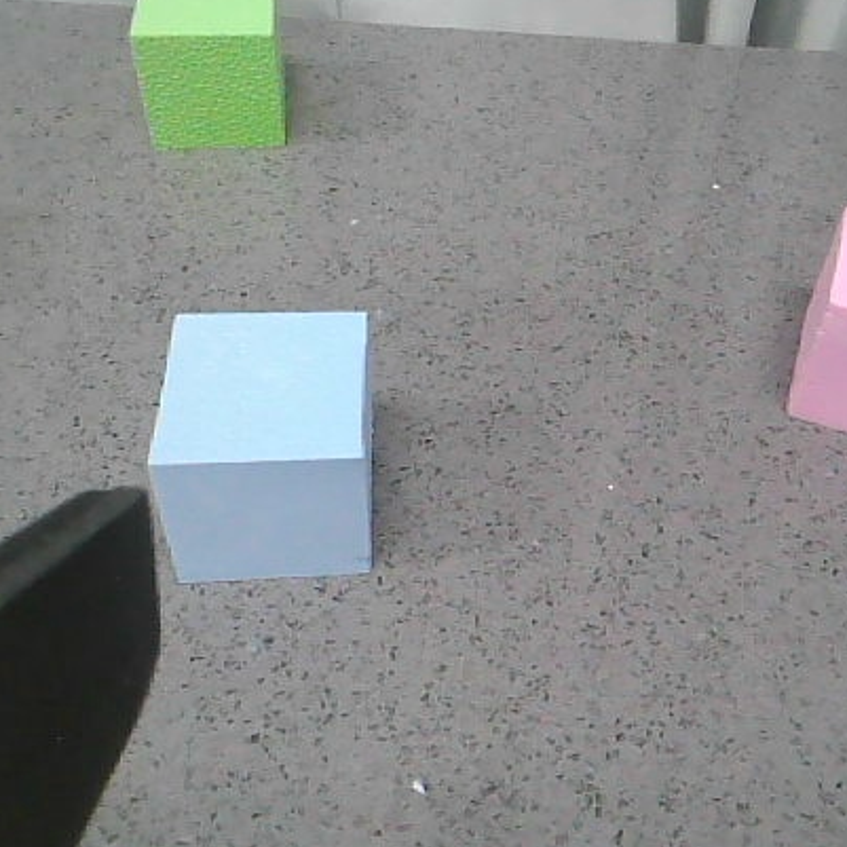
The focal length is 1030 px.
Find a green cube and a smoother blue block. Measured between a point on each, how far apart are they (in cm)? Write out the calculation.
Green cube: at (205, 24), depth ≈ 46.4 cm
Smoother blue block: at (260, 446), depth ≈ 29.4 cm
Offset across the image ≈ 17.9 cm
Depth offset = 46.4 − 29.4 = 17.0 cm
Distance = √(offset across the image² + depth offset²) = √(17.9² + 17.0²) = 24.7 cm
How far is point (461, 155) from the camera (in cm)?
50.9
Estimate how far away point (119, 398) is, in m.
0.38
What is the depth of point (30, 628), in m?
0.08
